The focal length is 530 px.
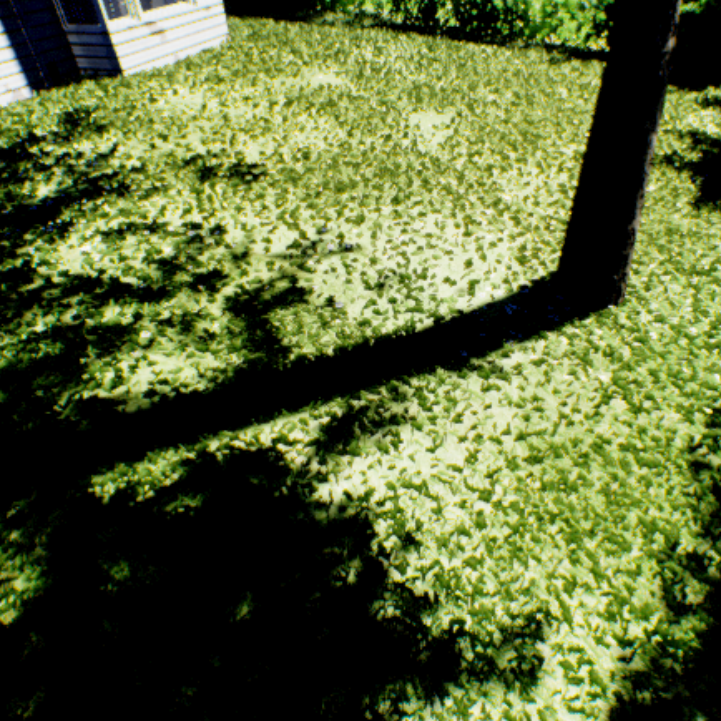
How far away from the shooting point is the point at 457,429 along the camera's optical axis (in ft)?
15.8

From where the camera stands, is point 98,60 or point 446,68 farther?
point 446,68

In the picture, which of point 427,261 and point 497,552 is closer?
point 497,552

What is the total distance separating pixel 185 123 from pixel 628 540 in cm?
981

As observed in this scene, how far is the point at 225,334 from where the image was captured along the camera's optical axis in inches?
216

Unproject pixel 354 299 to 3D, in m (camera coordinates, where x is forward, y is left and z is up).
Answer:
(6.02, 0.05, 0.70)

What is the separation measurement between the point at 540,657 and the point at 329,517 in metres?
1.69

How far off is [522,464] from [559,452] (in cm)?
35

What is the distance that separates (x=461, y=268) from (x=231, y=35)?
12252 millimetres

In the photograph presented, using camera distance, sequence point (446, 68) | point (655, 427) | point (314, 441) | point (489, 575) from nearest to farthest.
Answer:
point (489, 575) < point (314, 441) < point (655, 427) < point (446, 68)

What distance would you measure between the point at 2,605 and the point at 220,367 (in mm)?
2242

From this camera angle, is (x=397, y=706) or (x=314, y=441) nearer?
(x=397, y=706)

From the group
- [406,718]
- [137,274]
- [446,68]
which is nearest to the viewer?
[406,718]

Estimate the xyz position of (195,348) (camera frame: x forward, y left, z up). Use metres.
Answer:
(5.31, 1.57, 0.14)

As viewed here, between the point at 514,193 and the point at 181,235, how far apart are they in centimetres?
506

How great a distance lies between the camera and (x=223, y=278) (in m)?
6.21

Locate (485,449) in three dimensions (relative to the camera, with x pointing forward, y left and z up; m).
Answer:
(4.69, -1.12, -0.77)

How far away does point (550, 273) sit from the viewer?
6565mm

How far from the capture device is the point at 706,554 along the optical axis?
13.2 ft

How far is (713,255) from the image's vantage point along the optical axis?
23.1ft

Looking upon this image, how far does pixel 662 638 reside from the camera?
3616 millimetres

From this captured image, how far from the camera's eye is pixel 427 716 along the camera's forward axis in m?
3.30

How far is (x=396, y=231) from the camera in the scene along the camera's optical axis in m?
7.23
